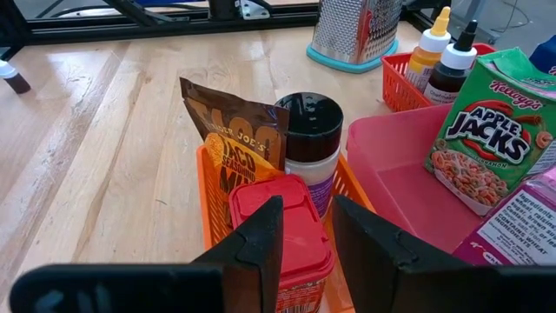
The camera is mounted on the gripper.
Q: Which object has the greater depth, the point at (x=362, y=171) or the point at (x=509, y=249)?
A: The point at (x=362, y=171).
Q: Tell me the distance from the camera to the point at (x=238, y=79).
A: 42 cm.
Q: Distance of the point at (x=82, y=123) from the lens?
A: 35 cm.
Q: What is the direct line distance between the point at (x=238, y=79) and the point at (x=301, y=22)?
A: 22 cm.
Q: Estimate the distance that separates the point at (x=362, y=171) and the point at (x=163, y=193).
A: 19 cm.
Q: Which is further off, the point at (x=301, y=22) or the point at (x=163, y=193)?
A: The point at (x=301, y=22).
